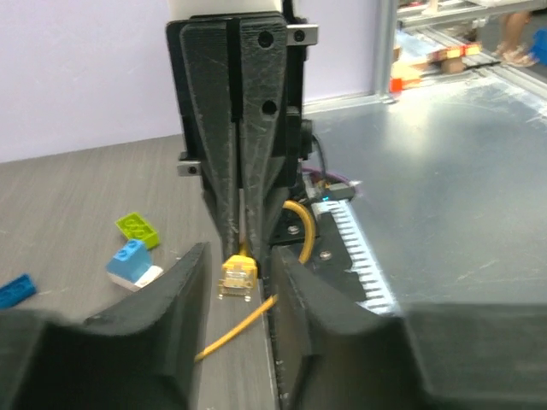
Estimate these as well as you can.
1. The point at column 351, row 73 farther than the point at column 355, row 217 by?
10.7 inches
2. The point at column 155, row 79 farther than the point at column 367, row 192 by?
6.4 inches
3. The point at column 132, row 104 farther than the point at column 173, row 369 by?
25.5 inches
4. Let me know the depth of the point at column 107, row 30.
24.9 inches
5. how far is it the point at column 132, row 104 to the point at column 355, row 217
19.5 inches
